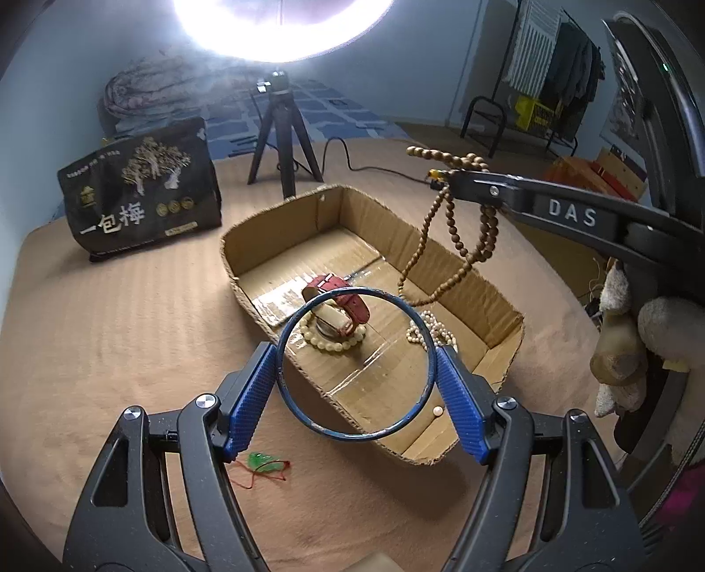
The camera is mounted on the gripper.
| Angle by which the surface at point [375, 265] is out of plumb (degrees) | 83° |
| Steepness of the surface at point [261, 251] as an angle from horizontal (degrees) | 81° |
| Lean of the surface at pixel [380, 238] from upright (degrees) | 10° |
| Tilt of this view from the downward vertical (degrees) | 39° |
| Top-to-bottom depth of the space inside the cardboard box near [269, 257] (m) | 0.056 m |
